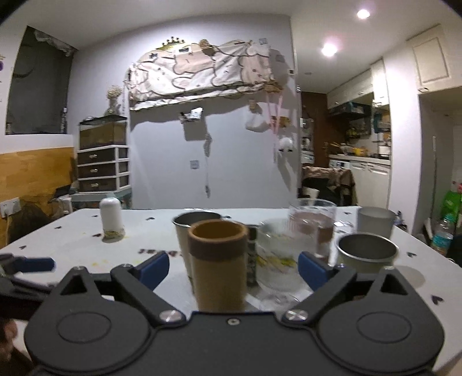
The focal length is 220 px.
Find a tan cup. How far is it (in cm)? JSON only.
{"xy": [218, 266], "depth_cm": 22.8}
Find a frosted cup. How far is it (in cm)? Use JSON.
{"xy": [375, 221], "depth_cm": 29.2}
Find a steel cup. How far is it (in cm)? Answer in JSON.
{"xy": [368, 253], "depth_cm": 24.6}
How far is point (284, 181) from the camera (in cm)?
135.6
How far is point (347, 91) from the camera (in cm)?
238.5
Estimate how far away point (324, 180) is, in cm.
141.0
